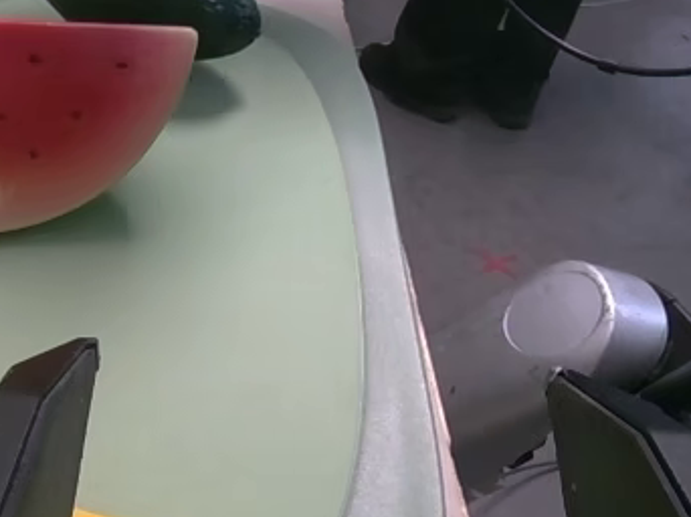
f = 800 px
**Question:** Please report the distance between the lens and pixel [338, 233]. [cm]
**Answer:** About 28.0 cm

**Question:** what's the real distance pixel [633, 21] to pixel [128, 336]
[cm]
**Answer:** About 214.5 cm

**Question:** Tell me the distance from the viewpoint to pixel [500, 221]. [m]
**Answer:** About 1.474 m

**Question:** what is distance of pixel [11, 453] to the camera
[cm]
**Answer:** About 8.6 cm

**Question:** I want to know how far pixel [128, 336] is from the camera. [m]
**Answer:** About 0.229 m

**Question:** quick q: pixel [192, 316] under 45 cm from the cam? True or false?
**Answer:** True

